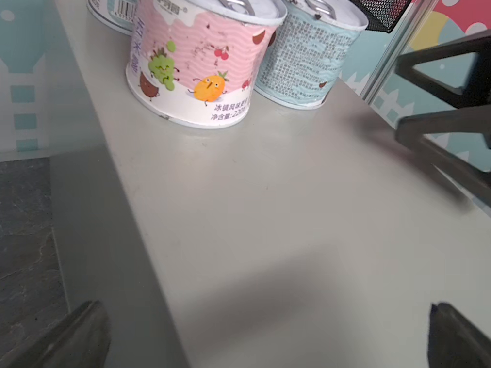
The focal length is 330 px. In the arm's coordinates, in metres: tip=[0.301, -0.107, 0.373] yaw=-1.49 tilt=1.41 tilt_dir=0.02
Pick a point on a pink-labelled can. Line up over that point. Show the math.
Pink-labelled can: pixel (208, 14)
Where the gripper would land: (245, 350)
Gap right in the image ≈ -0.039 m
Gap up in the image ≈ 0.096 m
Image right, in the arm's axes = (cos(yaw), sin(yaw)) = (cos(-1.49), sin(-1.49)) = (0.081, -0.997)
Image up, in the arm's axes = (-sin(yaw), cos(yaw)) = (0.997, 0.081)
Move = gap right × image right + gap up × image up = -0.039 × (0.081, -0.997) + 0.096 × (0.997, 0.081) = (0.093, 0.047) m
Target = tip + move = (0.301, -0.107) + (0.093, 0.047) = (0.394, -0.060) m
Distance to move = √(0.093² + 0.047²) = 0.104 m
Lined up to begin with (within 0.02 m)? 0.104 ≥ 0.02, so no
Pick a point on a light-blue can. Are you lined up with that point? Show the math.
Light-blue can: pixel (319, 32)
Where the gripper would land: (245, 350)
Gap right in the image ≈ 0.024 m
Gap up in the image ≈ 0.150 m
Image right, in the arm's axes = (cos(yaw), sin(yaw)) = (cos(-1.49), sin(-1.49)) = (0.081, -0.997)
Image up, in the arm's axes = (-sin(yaw), cos(yaw)) = (0.997, 0.081)
Move = gap right × image right + gap up × image up = 0.024 × (0.081, -0.997) + 0.150 × (0.997, 0.081) = (0.151, -0.012) m
Target = tip + move = (0.301, -0.107) + (0.151, -0.012) = (0.452, -0.119) m
Distance to move = √(0.151² + (-0.012)²) = 0.151 m
Lined up (within 0.02 m)? 0.151 ≥ 0.02, so no
